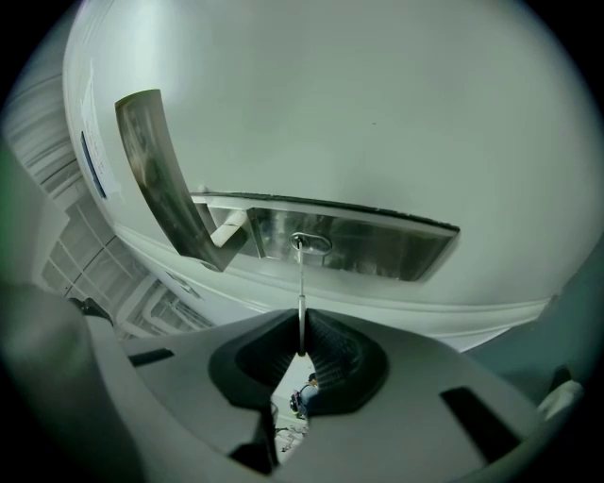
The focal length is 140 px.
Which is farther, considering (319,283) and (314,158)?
(319,283)

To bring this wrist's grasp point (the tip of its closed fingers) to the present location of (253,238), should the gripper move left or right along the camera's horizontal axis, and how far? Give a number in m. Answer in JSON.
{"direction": "left", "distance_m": 0.042}

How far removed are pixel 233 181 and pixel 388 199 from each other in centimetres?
12.5

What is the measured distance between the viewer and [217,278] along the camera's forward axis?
0.251 metres

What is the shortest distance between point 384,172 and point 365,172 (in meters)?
0.012

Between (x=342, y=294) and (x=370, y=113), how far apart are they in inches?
7.84

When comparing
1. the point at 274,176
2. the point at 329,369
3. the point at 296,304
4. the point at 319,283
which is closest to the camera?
the point at 329,369

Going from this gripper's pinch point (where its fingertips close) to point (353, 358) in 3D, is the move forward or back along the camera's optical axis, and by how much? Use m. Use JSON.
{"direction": "back", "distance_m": 0.051}

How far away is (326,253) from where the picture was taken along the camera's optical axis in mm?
131

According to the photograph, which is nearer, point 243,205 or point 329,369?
point 329,369

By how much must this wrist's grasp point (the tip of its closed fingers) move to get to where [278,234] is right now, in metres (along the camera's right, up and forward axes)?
(-0.015, 0.058, 0.023)

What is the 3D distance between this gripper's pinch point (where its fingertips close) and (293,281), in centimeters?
9.2

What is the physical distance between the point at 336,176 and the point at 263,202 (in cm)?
6.1

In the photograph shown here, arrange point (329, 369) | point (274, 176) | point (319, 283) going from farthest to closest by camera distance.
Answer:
point (319, 283), point (274, 176), point (329, 369)

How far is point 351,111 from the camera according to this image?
0.063m

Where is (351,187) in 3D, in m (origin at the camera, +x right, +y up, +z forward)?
(0.034, 0.037, 0.093)

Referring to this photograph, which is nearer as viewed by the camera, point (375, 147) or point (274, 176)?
point (375, 147)

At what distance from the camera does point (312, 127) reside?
0.243ft

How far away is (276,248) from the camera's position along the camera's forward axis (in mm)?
143

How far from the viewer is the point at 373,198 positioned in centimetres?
9.4

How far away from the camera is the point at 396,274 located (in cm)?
12.9

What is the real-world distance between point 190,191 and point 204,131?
2.87 inches

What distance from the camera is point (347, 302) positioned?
19.8 cm

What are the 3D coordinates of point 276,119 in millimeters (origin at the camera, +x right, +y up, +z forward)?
(-17, 78, 75)

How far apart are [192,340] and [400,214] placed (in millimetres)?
149

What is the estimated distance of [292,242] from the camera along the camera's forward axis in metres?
0.132

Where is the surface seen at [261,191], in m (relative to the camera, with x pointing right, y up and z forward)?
(-0.034, 0.041, 0.113)
